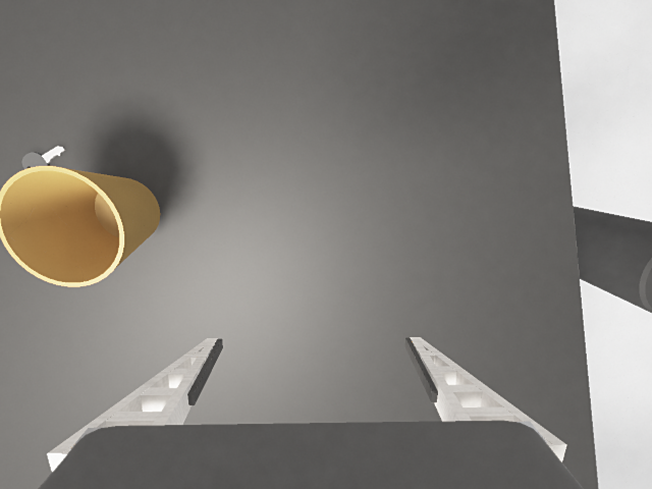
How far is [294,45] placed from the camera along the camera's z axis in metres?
0.260

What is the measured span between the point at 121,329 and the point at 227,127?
0.776ft

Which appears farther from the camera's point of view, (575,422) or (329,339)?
(575,422)

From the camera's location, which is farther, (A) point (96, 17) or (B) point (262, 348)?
(B) point (262, 348)

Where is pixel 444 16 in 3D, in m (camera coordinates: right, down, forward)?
(0.097, -0.186, 0.256)

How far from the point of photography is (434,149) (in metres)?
0.285

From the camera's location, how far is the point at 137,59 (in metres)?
0.261

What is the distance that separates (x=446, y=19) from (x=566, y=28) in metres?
0.917

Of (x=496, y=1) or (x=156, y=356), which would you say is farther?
(x=156, y=356)

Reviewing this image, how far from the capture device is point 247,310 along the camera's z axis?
0.325 metres

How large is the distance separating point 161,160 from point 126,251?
9.5 centimetres

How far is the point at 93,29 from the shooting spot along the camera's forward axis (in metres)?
0.254

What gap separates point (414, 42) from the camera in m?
0.261

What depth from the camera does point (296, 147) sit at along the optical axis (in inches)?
11.10

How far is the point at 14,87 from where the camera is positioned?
26.5 cm

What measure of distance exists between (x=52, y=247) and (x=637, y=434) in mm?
1929

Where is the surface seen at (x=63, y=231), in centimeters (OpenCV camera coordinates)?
(-21.8, -1.1, 26.0)
